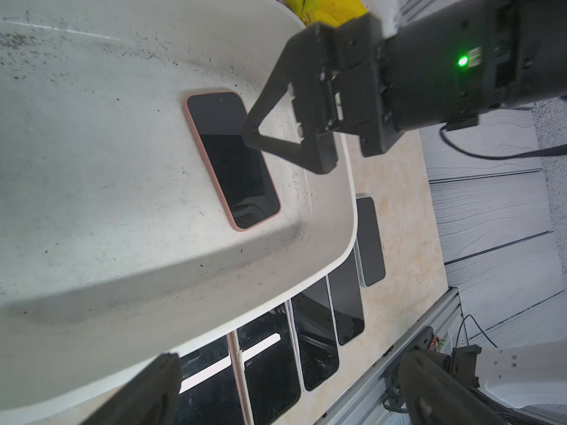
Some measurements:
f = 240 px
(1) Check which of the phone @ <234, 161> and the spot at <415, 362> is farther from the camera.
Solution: the phone @ <234, 161>
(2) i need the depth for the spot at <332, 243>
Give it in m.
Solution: 0.296 m
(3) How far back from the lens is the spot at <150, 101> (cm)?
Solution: 23.4 cm
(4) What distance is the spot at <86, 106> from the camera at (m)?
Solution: 0.202 m
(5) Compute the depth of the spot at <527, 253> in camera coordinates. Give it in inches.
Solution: 21.9 in
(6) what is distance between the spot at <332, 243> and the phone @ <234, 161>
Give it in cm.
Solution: 15.0 cm
